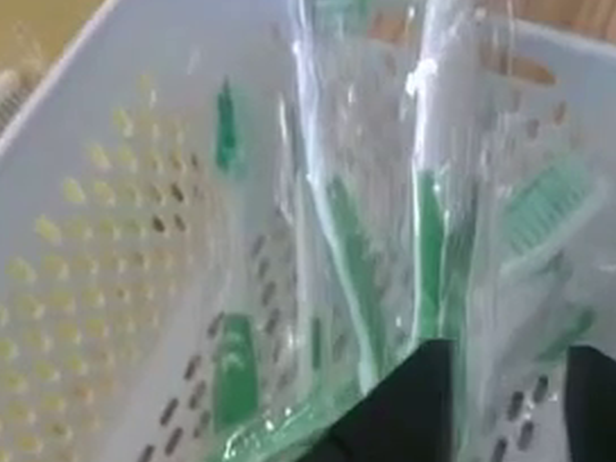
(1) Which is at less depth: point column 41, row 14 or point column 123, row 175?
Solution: point column 123, row 175
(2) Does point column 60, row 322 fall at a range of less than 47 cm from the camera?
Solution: yes
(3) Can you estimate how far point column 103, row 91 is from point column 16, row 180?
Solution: 2.9 cm
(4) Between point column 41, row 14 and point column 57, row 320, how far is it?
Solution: 11.9 cm
